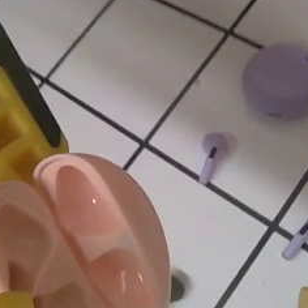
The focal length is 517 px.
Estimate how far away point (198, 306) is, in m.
0.29
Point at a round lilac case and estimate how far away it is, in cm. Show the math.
Position in the image: (282, 80)
Endpoints: (274, 117), (291, 43)
Span in pixels = √((291 − 274)² + (117 − 43)²) = 76 px
Actual span ≈ 5.0 cm
Depth = focal length × actual span / span in pixels = 517 × 5.0 / 76 = 34.0 cm
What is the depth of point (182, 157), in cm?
33.3
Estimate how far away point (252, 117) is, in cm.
33.2
